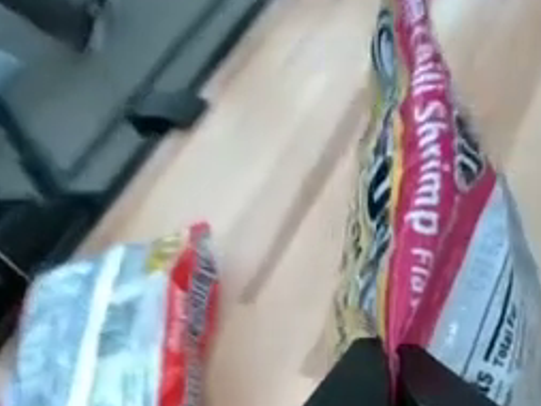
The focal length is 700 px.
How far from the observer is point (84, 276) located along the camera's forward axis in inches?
13.82

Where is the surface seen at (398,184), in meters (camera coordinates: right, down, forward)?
(0.023, -0.003, 0.123)

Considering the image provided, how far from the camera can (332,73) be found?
44.1 centimetres

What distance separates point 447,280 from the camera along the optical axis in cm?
11.3

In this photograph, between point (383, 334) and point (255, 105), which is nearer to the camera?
point (383, 334)

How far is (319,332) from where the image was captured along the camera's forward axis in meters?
0.308

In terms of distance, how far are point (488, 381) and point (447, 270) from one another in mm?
20

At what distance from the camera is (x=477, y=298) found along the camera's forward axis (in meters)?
0.116

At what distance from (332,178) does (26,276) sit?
18.2 centimetres

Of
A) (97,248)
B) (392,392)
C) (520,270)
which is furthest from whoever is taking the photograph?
(97,248)

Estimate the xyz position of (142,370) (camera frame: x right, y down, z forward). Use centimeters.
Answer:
(-5.3, 7.1, 29.2)

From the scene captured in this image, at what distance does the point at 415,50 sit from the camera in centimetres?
14.0

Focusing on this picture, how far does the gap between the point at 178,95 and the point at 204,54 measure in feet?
0.159

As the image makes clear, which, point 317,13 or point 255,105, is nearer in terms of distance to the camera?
point 255,105

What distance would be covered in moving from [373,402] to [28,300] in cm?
31.7

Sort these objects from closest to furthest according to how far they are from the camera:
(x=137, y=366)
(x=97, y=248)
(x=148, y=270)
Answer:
1. (x=137, y=366)
2. (x=148, y=270)
3. (x=97, y=248)

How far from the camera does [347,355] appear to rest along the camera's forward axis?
0.097 m

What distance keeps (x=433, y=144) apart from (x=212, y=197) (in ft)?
0.947

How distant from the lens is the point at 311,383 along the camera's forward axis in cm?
29.1

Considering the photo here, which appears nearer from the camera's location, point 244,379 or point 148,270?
point 244,379

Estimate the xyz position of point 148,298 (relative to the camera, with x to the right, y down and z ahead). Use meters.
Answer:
(-0.055, 0.044, 0.319)

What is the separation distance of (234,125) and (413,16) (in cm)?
30.7

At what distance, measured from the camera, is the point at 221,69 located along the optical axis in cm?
50.4
